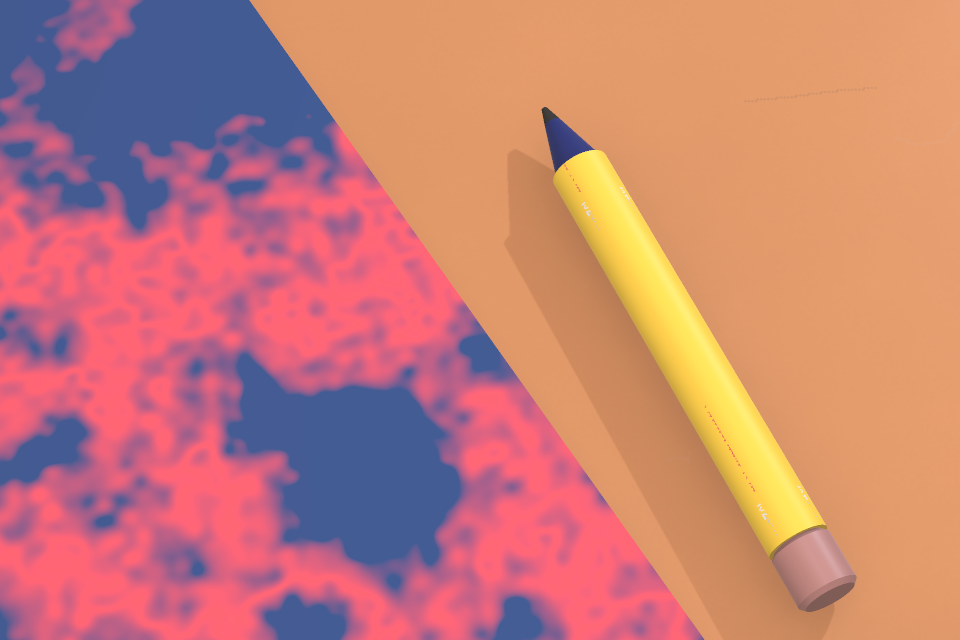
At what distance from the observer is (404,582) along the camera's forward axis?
378mm

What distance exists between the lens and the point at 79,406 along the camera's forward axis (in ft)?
1.296

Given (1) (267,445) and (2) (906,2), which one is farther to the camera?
(2) (906,2)

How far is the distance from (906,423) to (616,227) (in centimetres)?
6.8

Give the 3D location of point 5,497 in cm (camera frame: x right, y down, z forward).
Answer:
(-9.1, 3.4, 38.6)

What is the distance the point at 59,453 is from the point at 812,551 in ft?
0.476

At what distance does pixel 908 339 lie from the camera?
40.1 cm

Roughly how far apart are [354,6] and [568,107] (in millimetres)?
53

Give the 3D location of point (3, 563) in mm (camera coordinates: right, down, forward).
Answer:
(-90, 46, 380)

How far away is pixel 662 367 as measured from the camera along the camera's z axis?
15.39 inches

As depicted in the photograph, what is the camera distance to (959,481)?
0.387 m

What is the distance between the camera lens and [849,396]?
1.297ft

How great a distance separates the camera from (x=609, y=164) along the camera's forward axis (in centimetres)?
40.9

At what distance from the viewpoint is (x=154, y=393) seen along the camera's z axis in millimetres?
396

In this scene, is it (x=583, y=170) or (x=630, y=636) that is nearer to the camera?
(x=630, y=636)

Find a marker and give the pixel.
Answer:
[699, 373]

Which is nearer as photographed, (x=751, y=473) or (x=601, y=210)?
(x=751, y=473)
